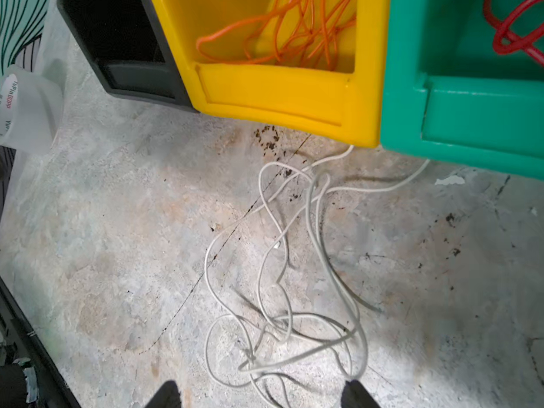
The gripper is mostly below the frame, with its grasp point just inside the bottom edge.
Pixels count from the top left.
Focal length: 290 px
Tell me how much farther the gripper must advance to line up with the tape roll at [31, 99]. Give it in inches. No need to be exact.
13 in
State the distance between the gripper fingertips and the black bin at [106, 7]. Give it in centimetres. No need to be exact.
28 cm
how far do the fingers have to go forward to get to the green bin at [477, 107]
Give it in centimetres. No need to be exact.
4 cm
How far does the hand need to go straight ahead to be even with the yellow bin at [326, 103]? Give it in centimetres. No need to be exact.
8 cm
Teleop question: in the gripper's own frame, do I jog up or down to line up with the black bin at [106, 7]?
up
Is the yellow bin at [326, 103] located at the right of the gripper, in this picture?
yes
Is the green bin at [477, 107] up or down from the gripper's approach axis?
up
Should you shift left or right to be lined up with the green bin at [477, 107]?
right
